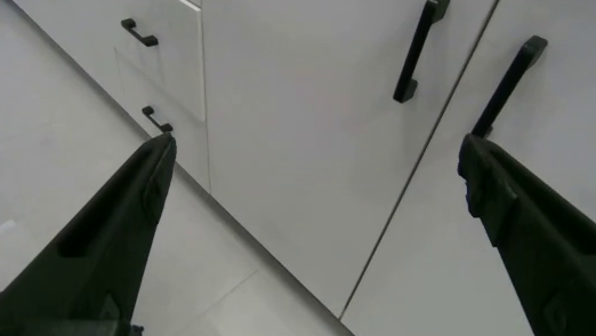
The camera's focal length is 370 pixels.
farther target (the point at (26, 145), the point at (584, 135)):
point at (26, 145)
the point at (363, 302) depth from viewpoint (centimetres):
58.4
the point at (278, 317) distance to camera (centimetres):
77.4
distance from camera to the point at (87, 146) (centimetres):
101.4
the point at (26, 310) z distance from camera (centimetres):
6.4
